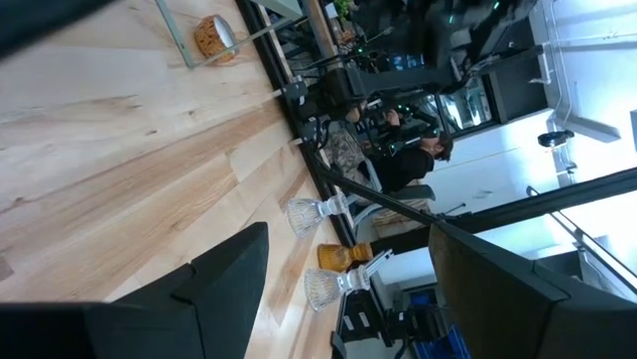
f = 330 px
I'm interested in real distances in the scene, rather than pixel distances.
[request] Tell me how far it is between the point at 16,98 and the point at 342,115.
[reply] From the point at 16,98 to the point at 342,115 it is 21.3 inches.
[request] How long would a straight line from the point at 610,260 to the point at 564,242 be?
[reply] The point at 610,260 and the point at 564,242 sit about 34.4 inches from each other.
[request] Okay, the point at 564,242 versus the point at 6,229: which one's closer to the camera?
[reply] Of the point at 564,242 and the point at 6,229, the shallower in depth is the point at 6,229.
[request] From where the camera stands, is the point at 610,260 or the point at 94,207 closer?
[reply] In the comparison between the point at 610,260 and the point at 94,207, the closer to the camera is the point at 94,207.
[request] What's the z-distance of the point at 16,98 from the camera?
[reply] Seen from the camera, the point at 16,98 lies at a depth of 8.5 inches.
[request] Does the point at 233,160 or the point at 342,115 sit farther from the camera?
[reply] Between the point at 342,115 and the point at 233,160, the one that lies farther from the camera is the point at 342,115.
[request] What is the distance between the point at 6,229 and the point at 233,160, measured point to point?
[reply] The real-world distance between the point at 6,229 and the point at 233,160 is approximately 10.9 inches.
